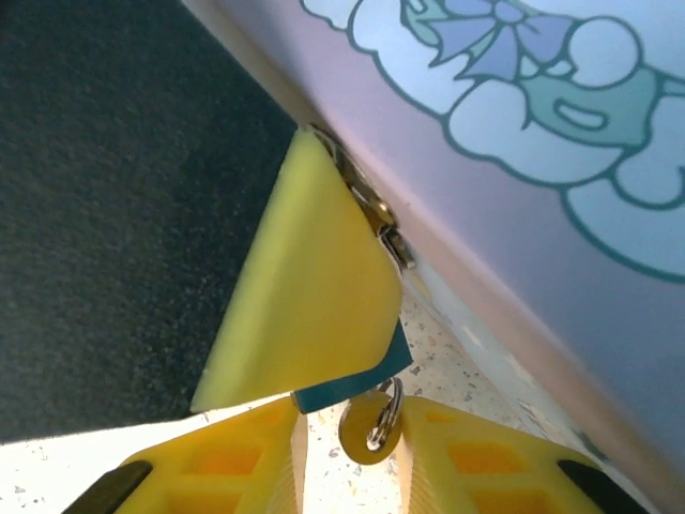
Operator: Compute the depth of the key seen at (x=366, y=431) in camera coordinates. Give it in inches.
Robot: Its depth is about 3.2 inches.
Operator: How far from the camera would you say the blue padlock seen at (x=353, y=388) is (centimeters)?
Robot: That's 7.2 centimeters.
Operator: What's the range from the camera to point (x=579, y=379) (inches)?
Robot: I'd estimate 1.7 inches.
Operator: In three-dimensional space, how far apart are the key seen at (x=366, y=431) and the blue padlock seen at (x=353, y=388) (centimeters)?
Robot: I get 1.4 centimeters.
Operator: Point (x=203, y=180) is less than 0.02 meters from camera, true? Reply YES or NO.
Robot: NO
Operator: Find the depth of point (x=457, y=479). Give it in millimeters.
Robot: About 60 millimeters.
